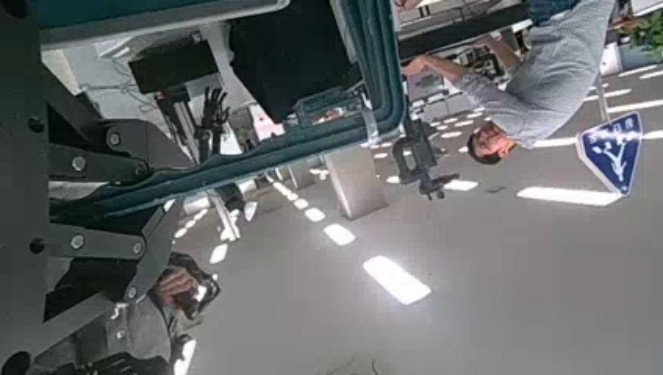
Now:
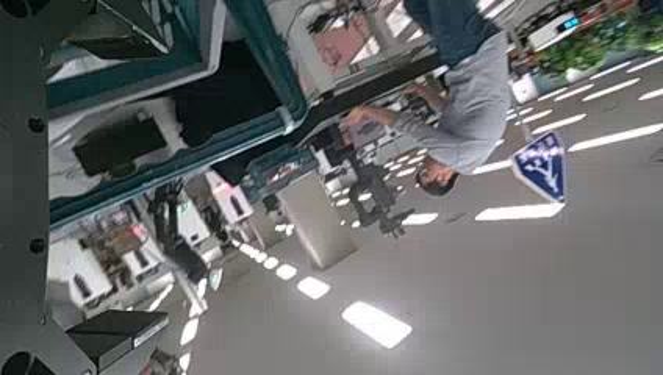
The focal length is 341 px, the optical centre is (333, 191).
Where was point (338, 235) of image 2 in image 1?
[371, 188]
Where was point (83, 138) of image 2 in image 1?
[139, 53]
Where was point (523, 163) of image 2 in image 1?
[590, 143]
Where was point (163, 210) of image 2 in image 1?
[208, 137]
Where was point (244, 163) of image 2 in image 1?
[292, 101]
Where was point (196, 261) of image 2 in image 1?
[234, 191]
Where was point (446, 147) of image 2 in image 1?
[511, 114]
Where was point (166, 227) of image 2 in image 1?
[209, 154]
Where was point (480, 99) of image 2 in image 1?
[565, 63]
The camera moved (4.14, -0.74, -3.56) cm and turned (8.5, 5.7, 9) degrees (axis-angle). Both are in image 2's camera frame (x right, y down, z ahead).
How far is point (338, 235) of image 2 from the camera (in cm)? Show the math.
Match in image 1: (371, 188)
Lens distortion: small
Corrected for the turn = (371, 188) rotated by (-8.5, -5.7, -9) degrees = (340, 235)
Disparity in x = 340 - 338 = 2 px, too small to triangulate
Depth by eye: about 638.8 cm
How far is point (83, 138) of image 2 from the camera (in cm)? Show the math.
Match in image 1: (139, 53)
Lens distortion: small
Corrected for the turn = (139, 53) rotated by (-8.5, -5.7, -9) degrees = (85, 137)
Disparity in x = 85 - 83 = 2 px, too small to triangulate
Depth by eye: about 230.6 cm
